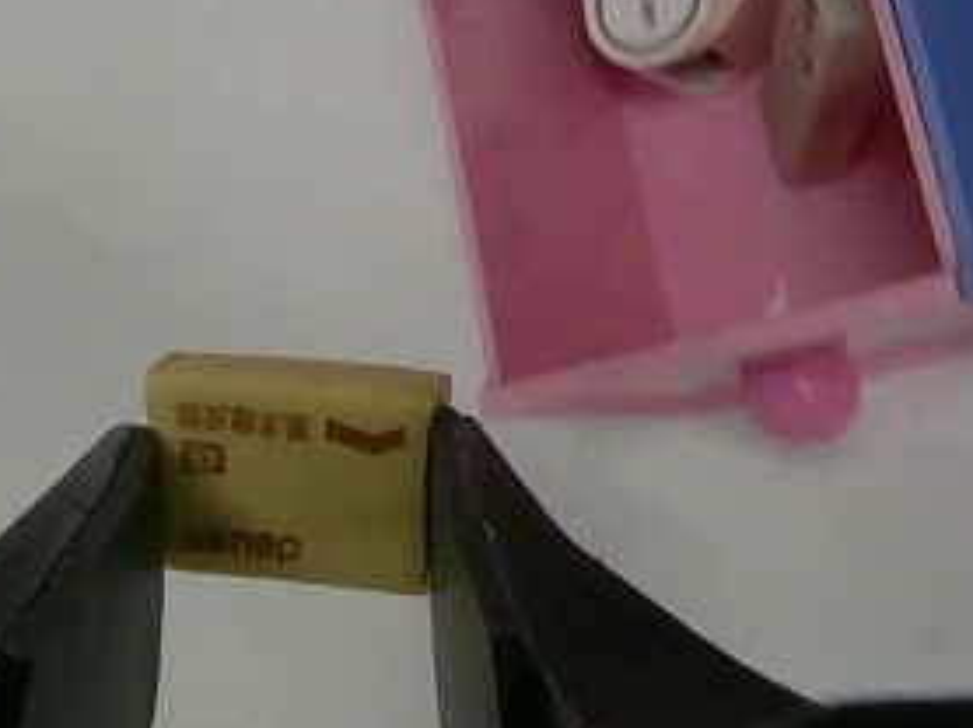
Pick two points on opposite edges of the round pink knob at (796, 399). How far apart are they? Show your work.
True size ≈ 1.8 cm
Edge pixels: (746, 411), (858, 386)
Apparent size = √((858 - 746)² + (411 - 386)²) = 115 px
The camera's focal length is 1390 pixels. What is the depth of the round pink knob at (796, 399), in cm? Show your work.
Depth = focal length · true size / apparent size = 1390 · 1.8 / 115 = 21.8 cm
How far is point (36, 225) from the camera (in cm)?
40.7
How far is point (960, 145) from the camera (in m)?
0.19
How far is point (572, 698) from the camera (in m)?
0.07
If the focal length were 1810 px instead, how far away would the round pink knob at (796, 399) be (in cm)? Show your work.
Depth = focal length · true size / apparent size = 1810 · 1.8 / 115 = 28.3 cm
